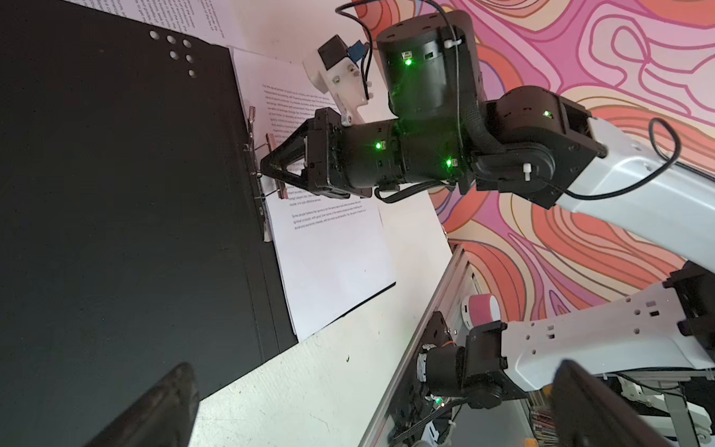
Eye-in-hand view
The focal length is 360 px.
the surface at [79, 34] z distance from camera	27.7 centimeters.
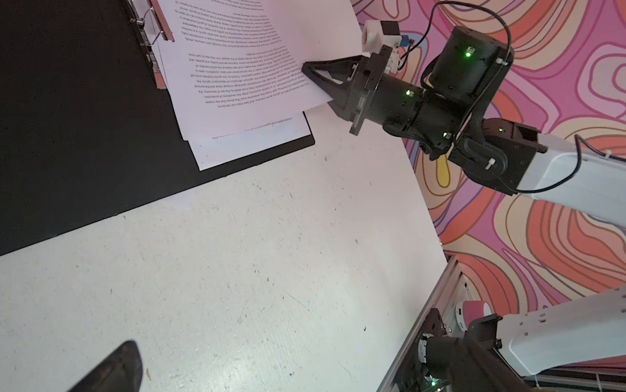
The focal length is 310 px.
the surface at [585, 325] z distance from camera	39.7 centimeters.
